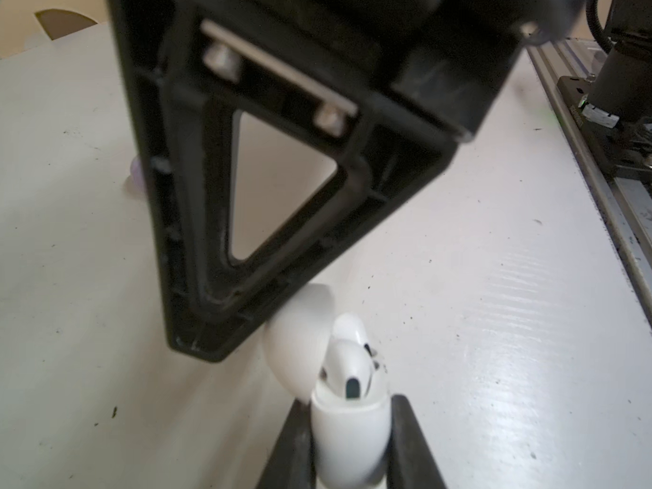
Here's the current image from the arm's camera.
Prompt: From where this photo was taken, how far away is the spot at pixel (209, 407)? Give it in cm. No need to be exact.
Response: 16 cm

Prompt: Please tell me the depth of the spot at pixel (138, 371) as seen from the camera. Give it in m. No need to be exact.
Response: 0.17 m

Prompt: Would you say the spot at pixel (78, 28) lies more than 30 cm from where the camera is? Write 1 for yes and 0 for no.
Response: 1

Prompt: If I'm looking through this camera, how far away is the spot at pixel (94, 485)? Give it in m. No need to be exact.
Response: 0.14 m

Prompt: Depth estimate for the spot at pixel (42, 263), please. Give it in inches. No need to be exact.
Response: 9 in

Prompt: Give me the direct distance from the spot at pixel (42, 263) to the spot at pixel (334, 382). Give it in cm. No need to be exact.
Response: 23 cm

